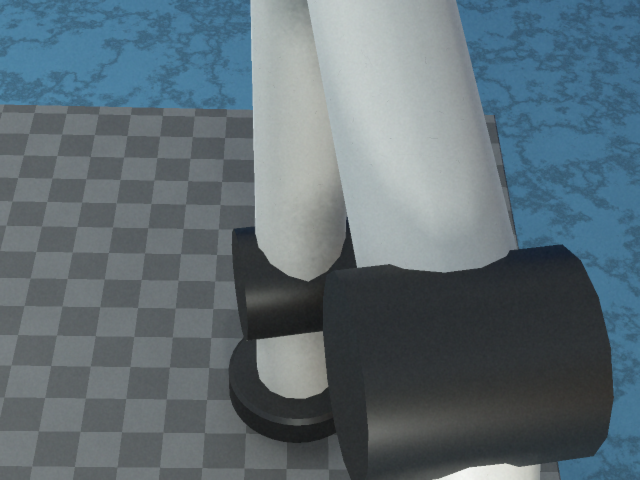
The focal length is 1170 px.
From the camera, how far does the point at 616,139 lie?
2487mm

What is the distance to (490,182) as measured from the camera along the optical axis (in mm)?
528

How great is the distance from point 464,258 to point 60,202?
846 mm

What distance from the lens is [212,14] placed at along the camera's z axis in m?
2.753

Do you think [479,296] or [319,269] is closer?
[479,296]

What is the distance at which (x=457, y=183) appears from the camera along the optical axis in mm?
516

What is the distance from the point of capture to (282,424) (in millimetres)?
1043

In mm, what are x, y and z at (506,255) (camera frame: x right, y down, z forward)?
(82, 7, 513)

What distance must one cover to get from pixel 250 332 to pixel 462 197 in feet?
1.557

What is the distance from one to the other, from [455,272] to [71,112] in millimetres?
964

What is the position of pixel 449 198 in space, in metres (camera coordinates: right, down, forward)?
(0.057, -0.018, 0.512)

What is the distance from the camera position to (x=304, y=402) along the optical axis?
3.460ft

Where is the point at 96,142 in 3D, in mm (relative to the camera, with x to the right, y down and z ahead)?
(-256, -112, 1345)

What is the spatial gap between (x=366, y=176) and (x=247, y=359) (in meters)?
0.581

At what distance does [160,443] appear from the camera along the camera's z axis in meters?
1.060

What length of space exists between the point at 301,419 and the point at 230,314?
0.170 metres

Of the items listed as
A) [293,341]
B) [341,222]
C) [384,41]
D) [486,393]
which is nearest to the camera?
[486,393]

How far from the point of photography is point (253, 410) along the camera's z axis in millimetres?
1050

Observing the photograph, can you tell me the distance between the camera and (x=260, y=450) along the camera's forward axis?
3.473 ft

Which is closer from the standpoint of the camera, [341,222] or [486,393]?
[486,393]

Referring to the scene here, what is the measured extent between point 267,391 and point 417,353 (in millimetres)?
604

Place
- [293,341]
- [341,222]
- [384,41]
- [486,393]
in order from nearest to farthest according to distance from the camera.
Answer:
[486,393]
[384,41]
[341,222]
[293,341]
